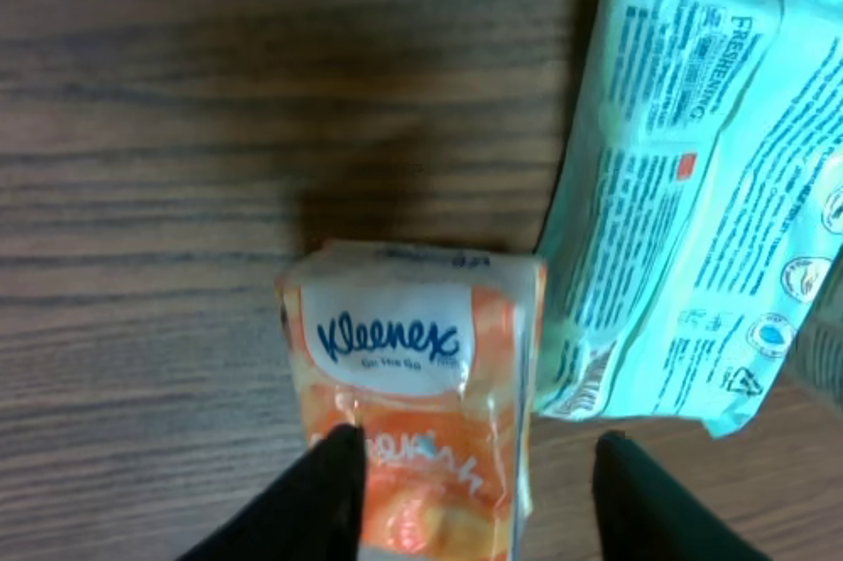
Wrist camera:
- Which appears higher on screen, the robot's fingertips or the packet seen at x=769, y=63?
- the packet seen at x=769, y=63
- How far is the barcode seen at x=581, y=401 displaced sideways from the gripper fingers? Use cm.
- 2.3 centimetres to the right
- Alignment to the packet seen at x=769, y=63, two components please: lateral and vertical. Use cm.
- 5.3 centimetres to the right / 6.1 centimetres up
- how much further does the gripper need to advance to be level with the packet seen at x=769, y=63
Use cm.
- 3.7 centimetres
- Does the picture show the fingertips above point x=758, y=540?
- yes
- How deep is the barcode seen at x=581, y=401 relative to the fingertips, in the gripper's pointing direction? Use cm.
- 3.5 centimetres
